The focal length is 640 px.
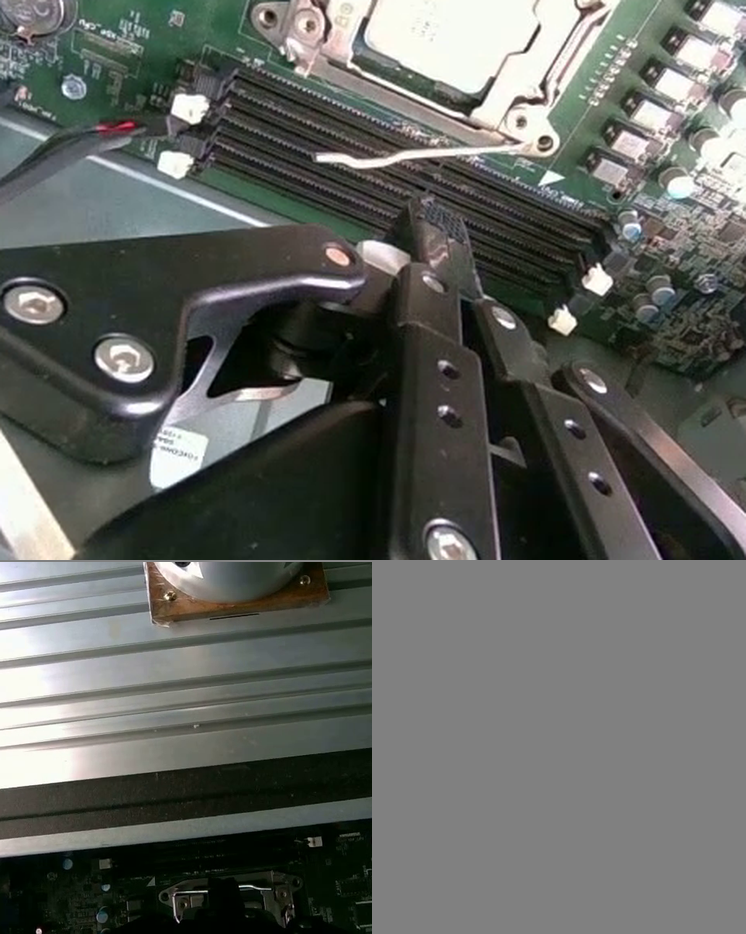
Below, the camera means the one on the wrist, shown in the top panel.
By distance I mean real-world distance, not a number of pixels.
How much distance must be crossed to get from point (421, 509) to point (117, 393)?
3.5cm

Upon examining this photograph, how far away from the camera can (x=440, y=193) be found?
0.712 feet

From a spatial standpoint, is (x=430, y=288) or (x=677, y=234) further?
(x=677, y=234)

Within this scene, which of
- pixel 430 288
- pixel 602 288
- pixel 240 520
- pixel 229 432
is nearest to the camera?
pixel 240 520

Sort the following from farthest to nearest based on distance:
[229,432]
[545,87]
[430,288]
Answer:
[545,87] > [229,432] > [430,288]

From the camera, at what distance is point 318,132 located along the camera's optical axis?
0.207 metres

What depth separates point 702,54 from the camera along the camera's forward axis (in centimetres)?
18.0

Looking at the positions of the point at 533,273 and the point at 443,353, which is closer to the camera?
the point at 443,353

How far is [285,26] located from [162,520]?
0.520ft

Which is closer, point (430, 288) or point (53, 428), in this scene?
point (53, 428)

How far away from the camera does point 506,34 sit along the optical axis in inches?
7.11

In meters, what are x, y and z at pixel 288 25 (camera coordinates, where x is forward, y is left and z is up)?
(0.186, 0.025, 0.074)

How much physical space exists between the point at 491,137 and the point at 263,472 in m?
0.157

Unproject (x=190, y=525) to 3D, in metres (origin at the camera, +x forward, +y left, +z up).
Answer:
(0.062, 0.018, -0.024)

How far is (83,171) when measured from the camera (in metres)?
0.209

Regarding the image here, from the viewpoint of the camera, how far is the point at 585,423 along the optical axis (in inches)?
3.79

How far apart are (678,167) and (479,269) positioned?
0.073 m

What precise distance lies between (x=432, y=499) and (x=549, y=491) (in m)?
0.022

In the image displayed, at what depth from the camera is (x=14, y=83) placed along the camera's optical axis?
0.207 metres

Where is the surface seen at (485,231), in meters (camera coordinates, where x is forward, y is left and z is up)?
(0.225, -0.039, 0.017)

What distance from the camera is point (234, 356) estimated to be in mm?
112

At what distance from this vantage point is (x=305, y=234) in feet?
0.386
